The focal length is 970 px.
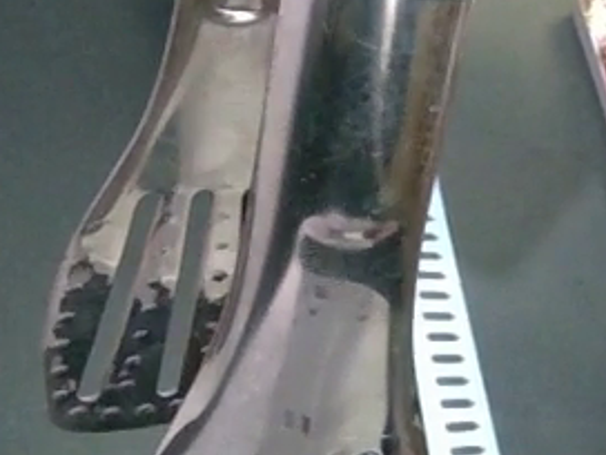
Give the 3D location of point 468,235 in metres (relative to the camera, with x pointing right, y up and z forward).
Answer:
(0.089, -0.004, 0.515)

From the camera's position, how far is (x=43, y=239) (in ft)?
1.366

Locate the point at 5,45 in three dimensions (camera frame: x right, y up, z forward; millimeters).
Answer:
(-130, 82, 450)

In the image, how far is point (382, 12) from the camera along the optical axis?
9.3cm

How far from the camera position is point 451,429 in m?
0.454

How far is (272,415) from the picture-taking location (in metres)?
0.110

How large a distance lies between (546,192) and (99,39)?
262 mm

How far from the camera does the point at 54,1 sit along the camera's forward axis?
18.60 inches

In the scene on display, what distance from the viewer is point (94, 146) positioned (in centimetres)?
44.6

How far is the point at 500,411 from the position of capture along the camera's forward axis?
1.544ft

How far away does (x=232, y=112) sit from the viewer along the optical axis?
0.140 metres

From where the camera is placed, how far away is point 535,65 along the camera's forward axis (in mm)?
609

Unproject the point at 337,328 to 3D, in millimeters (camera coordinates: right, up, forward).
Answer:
(4, -10, 105)
